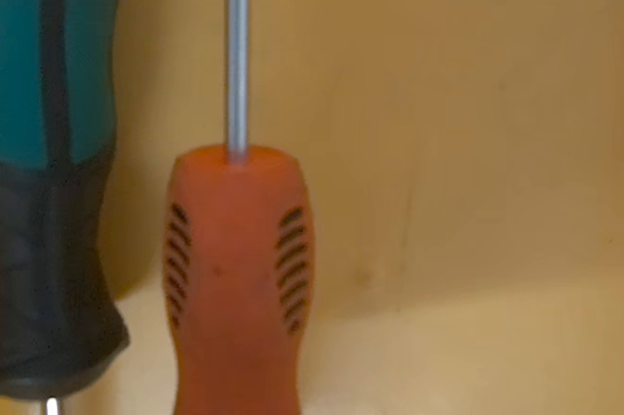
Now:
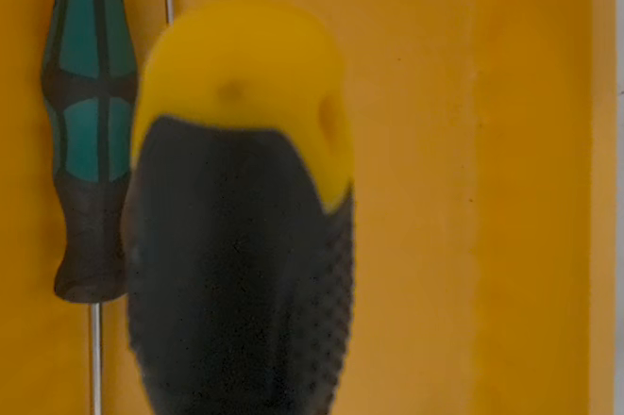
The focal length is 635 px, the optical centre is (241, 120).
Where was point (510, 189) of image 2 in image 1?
out of view
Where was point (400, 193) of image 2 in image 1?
out of view
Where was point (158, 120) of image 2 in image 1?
moved
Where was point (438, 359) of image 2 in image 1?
out of view
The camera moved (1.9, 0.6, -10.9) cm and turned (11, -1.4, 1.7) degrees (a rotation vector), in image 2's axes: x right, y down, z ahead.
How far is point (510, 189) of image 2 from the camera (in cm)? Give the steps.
Match in image 1: out of view, so can't triangulate
Depth ≈ 19.1 cm
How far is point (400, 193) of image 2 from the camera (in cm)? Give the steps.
Match in image 1: out of view, so can't triangulate
Depth ≈ 20.9 cm
